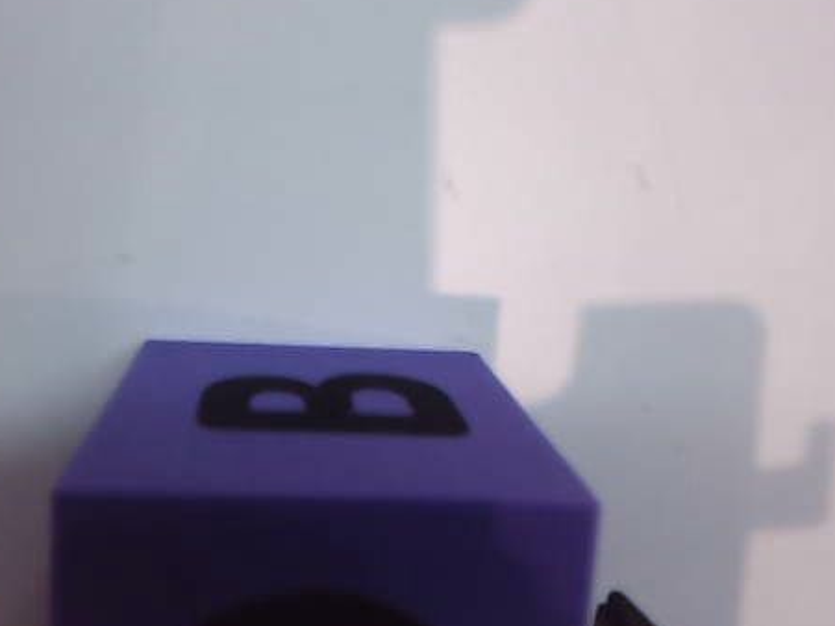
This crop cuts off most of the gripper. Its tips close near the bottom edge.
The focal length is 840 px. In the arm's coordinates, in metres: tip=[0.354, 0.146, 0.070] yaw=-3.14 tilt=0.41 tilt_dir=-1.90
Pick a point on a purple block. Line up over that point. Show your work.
Purple block: pixel (324, 541)
Going straight down, the gripper lands at: (291, 623)
Offset right in the picture ~ 0.002 m
Offset up in the picture ~ 0.017 m
Picture right, in the arm's axes = (cos(yaw), sin(yaw)) = (cos(-3.14), sin(-3.14)) = (-1.000, -0.002)
Picture up, in the arm's axes = (-sin(yaw), cos(yaw)) = (0.002, -1.000)
Move = offset right * picture right + offset up * picture up = 0.002 * (-1.000, -0.002) + 0.017 * (0.002, -1.000) = (-0.002, -0.017) m
New position = tip + move = (0.354, 0.146) + (-0.002, -0.017) = (0.352, 0.129) m
Distance to move = sqrt((-0.002)**2 + (-0.017)**2) = 0.017 m
Lined up before moving (within 0.02 m)? 0.017 < 0.02, so yes
